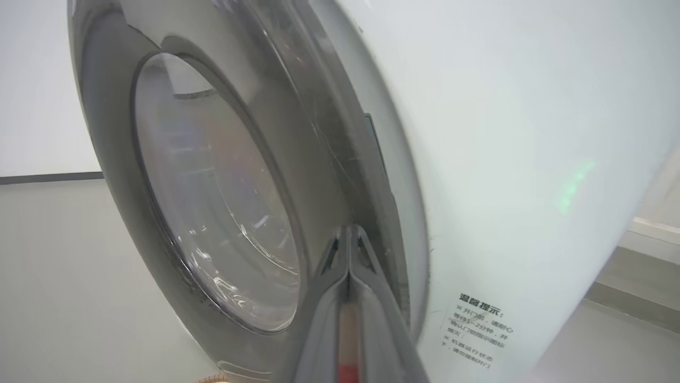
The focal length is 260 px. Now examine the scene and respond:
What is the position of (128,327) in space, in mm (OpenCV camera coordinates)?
(-550, 362, 668)

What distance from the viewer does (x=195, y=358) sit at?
605 millimetres

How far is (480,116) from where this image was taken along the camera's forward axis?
10.2 centimetres

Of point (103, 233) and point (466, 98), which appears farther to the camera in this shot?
point (103, 233)

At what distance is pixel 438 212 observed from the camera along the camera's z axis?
0.120m

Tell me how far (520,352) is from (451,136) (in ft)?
0.356

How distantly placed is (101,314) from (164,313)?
0.579 ft

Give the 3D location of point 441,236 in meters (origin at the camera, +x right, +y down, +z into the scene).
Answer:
(0.049, 0.022, 0.124)

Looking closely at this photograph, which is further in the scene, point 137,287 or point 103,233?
point 103,233

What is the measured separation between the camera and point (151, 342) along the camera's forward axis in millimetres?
637

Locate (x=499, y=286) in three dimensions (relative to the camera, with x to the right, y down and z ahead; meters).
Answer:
(0.074, 0.044, 0.119)

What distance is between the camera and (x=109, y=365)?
579mm

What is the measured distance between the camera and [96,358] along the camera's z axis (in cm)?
58.8

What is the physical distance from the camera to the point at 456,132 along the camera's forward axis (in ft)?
0.355

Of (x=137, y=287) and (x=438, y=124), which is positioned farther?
(x=137, y=287)

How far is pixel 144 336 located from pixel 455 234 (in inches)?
33.03

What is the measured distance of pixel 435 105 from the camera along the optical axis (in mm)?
110

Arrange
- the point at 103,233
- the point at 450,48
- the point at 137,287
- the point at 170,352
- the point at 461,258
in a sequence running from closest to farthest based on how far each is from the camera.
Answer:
1. the point at 450,48
2. the point at 461,258
3. the point at 170,352
4. the point at 137,287
5. the point at 103,233

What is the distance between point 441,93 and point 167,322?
0.865 meters

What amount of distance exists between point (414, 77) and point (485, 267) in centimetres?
9.1

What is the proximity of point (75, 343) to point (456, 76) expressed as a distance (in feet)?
3.174

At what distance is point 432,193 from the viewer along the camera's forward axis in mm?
117

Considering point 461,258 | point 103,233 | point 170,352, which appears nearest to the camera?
point 461,258
